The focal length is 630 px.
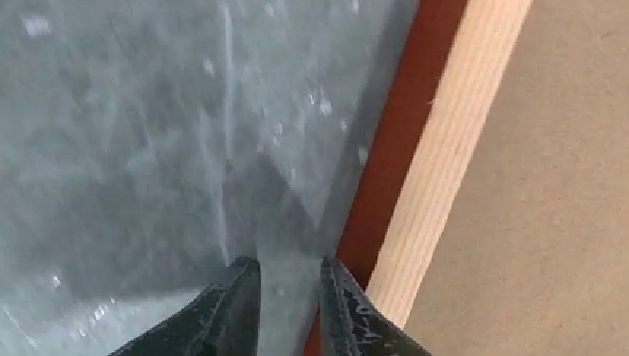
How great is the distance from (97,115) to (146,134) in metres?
0.010

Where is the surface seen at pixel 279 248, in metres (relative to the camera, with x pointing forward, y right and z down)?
(0.151, -0.008, 0.017)

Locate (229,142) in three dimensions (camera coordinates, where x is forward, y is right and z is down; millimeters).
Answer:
(136, -18, -8)

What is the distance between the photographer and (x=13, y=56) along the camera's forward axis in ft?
0.380

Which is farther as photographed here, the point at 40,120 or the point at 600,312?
the point at 600,312

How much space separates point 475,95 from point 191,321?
76 mm

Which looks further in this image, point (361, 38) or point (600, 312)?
point (600, 312)

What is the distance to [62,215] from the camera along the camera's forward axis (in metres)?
0.130

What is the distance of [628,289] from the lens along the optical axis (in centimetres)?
18.9

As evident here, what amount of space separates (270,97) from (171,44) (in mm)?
23

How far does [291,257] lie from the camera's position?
0.504 ft

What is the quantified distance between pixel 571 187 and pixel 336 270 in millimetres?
75

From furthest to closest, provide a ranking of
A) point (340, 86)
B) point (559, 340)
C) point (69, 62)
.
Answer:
point (559, 340) > point (340, 86) > point (69, 62)

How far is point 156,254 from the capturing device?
0.464 ft

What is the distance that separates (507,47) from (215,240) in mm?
77

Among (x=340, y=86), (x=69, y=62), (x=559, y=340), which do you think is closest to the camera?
(x=69, y=62)

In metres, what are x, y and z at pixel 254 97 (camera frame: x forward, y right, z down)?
(0.134, -0.013, -0.017)

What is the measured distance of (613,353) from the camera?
0.653 feet

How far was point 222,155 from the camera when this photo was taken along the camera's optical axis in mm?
137

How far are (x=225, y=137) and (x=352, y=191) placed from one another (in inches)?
1.36

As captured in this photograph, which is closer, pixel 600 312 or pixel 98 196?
pixel 98 196

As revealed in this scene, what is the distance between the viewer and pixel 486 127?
0.495 ft

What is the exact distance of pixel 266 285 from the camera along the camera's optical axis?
0.154 meters
